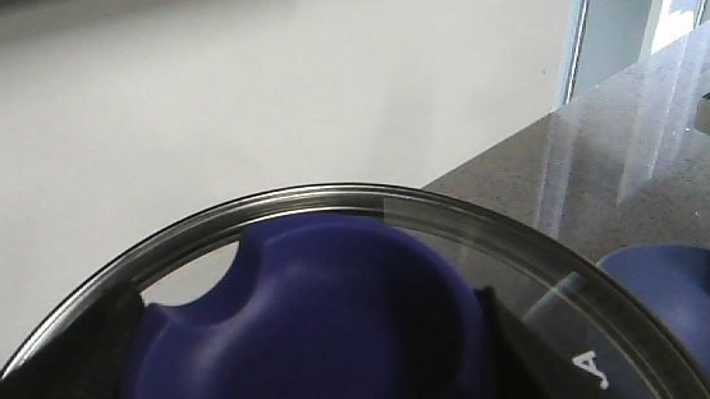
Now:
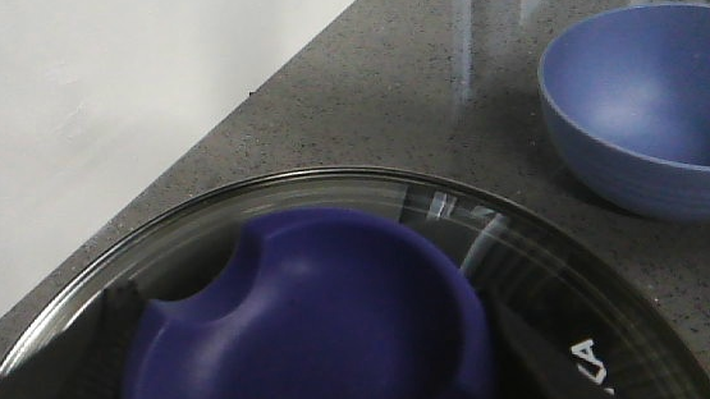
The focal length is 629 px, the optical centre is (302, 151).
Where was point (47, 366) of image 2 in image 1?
on the gripper
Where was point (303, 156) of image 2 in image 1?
hidden
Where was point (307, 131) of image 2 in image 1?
hidden
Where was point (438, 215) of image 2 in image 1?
hidden
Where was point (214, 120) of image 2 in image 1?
hidden
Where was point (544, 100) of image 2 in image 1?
hidden
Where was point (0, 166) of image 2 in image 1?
hidden
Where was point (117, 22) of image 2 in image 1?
[268, 161]
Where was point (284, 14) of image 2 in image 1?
[391, 172]
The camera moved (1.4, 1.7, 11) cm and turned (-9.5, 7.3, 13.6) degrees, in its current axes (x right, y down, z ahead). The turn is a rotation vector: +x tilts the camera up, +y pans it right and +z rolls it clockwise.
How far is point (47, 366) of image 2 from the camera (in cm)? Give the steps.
Same point in image 1: it moves with the camera, so can't triangulate
Depth by eye: about 8.1 cm
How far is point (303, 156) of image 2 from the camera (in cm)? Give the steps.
Same point in image 1: hidden, so can't triangulate
Depth by eye: about 43.5 cm
